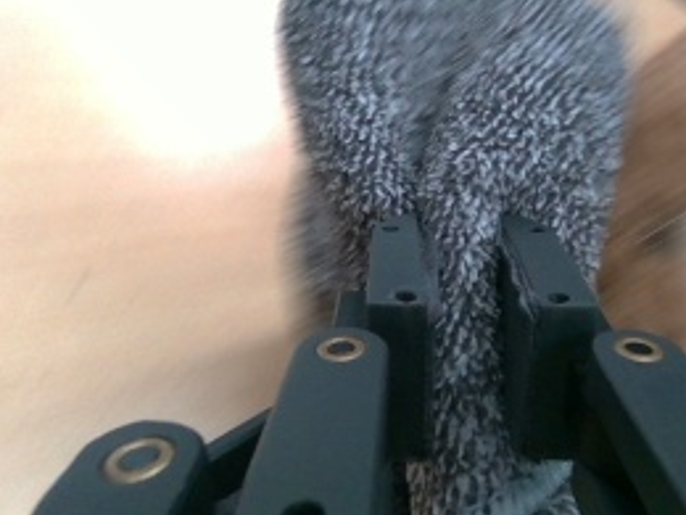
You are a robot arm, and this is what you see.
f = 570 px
Of pixel [199, 175] and the cloth at [455, 114], the one nearer the lens is the cloth at [455, 114].
Of pixel [592, 342] and pixel [17, 294], the one nearer the lens is pixel [592, 342].
Of pixel [555, 281] and pixel [381, 27], the one nearer the lens is pixel [555, 281].
From the lens, pixel [170, 188] is about 9.9 inches away.
Relative to the camera, pixel [212, 260] sits at a depth of 9.2 inches.
